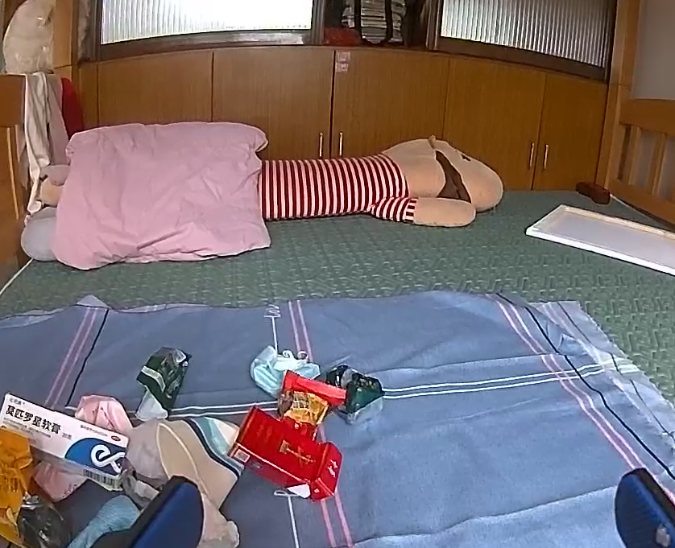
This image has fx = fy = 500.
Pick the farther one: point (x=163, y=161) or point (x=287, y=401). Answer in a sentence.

Seen from the camera, of point (x=163, y=161) and point (x=287, y=401) the further one is point (x=163, y=161).

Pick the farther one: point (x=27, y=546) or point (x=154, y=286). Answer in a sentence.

Seen from the camera, of point (x=27, y=546) and point (x=154, y=286) the further one is point (x=154, y=286).

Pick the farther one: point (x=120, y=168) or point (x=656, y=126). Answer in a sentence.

Seen from the camera, of point (x=120, y=168) and point (x=656, y=126) the further one is point (x=656, y=126).

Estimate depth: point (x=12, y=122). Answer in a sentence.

Relative to the camera, point (x=12, y=122) sits at a depth of 39.3 in.

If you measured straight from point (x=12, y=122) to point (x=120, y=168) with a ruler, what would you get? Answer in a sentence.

A straight line from point (x=12, y=122) to point (x=120, y=168) would be 13.4 in long.

